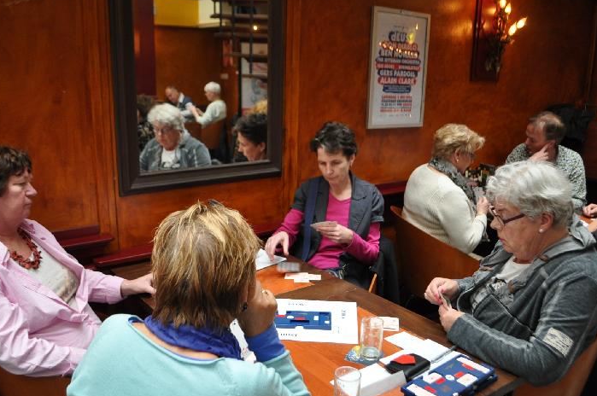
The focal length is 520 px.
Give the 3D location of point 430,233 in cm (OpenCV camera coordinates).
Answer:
(81, 22, 319)

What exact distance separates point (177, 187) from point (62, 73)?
2.62 ft

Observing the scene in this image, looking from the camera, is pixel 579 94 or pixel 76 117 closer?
pixel 76 117

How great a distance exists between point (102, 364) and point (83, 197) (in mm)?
1664

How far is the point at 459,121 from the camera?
451 cm

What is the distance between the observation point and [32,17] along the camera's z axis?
7.52 feet

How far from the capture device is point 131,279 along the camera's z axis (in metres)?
2.48

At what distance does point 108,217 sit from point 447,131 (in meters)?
2.07

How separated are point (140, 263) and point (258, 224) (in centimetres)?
80

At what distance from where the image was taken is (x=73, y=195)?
8.35ft

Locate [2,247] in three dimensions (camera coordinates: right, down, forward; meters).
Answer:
(-1.07, 0.18, 1.88)

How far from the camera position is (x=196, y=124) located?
141 inches

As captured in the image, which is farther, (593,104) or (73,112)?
(593,104)

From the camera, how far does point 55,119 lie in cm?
243

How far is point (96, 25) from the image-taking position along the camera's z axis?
2464mm

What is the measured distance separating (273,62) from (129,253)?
1393mm

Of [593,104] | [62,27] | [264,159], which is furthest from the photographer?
[593,104]

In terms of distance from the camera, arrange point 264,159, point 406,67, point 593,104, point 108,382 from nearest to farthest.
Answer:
1. point 108,382
2. point 264,159
3. point 406,67
4. point 593,104

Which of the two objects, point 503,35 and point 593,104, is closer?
point 503,35

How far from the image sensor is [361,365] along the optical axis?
1700 millimetres

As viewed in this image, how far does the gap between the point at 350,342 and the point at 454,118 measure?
3.08 metres

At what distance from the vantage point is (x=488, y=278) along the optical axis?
2.02m

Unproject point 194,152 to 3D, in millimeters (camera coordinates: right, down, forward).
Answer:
(-611, -267, 3064)
